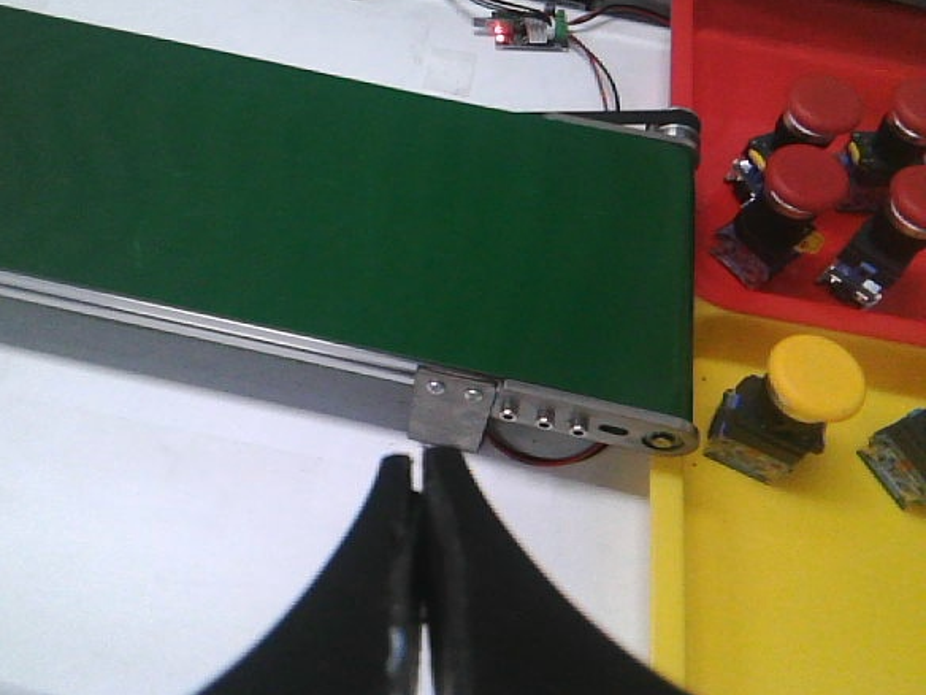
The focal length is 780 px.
Which should be considered farther from the gripper's fingertips, the yellow button seen at (x=818, y=384) or the yellow tray seen at (x=790, y=583)? Answer in JSON. -> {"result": "yellow tray"}
Considering only the image, should the red button seen at (x=825, y=107) be slid left or right to align with the gripper? Answer in JSON. -> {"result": "left"}
Should the gripper be moved down or up in the picture so that it moves away from the red button seen at (x=825, y=107)? Answer in JSON. -> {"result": "down"}
